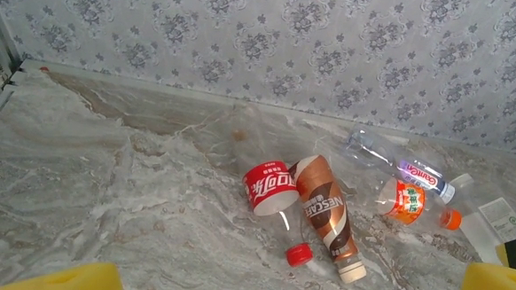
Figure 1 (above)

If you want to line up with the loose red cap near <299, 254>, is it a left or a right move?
Right.

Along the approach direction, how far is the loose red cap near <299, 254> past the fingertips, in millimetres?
244mm.

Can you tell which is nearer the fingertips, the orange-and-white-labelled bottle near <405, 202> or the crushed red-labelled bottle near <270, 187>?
The crushed red-labelled bottle.

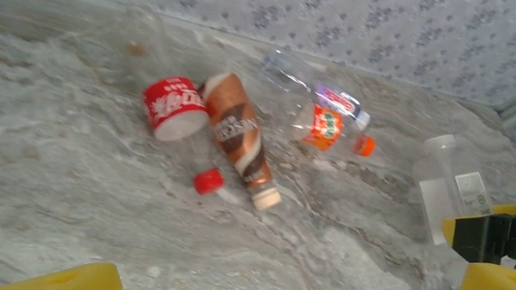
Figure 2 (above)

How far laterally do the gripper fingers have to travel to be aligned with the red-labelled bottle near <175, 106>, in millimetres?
Left 119mm.

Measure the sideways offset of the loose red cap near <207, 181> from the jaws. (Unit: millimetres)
Left 85mm.

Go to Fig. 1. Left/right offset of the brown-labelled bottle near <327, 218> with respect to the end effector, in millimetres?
Right 48mm.

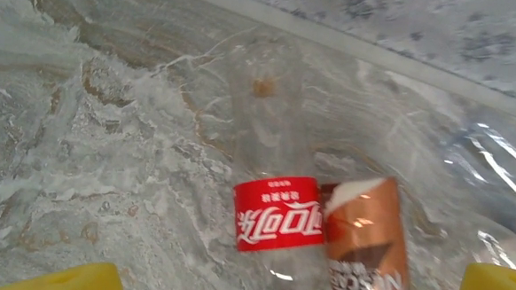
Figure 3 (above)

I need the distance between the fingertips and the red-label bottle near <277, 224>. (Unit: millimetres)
128mm.

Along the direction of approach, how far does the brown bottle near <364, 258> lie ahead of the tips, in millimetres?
105mm.

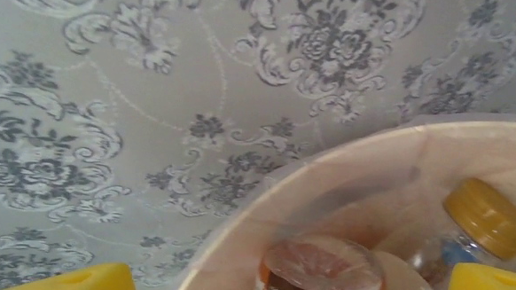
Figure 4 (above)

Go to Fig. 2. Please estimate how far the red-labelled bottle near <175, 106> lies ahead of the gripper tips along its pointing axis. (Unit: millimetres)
280mm.

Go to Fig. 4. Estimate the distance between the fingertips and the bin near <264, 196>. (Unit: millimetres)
62mm.

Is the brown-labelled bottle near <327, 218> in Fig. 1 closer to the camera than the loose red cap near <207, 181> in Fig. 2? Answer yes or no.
No.

